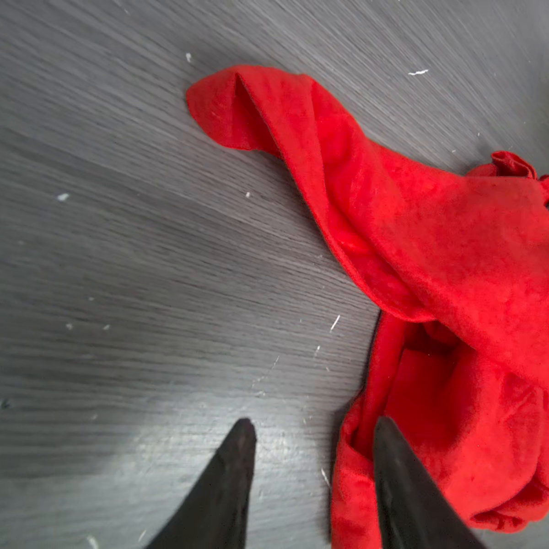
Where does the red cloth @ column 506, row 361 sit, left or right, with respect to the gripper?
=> Pretty sure it's right.
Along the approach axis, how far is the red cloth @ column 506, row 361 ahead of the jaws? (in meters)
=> About 0.057 meters.
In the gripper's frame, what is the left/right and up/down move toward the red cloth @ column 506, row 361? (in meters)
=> Move the gripper 0.102 meters to the right and 0.025 meters down.
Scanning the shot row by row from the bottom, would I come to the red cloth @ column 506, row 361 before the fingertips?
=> No.
